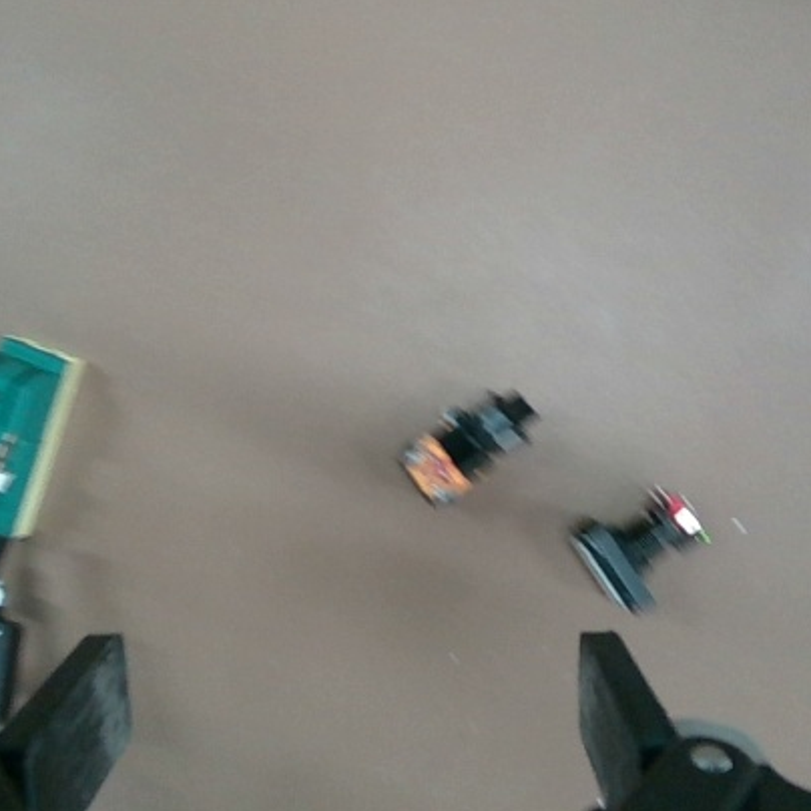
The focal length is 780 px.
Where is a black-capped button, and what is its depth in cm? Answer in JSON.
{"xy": [631, 547], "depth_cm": 42.8}
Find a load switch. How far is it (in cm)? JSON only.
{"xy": [9, 438], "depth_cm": 45.4}
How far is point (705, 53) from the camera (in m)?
0.44
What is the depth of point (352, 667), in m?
0.47
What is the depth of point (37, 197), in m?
0.49
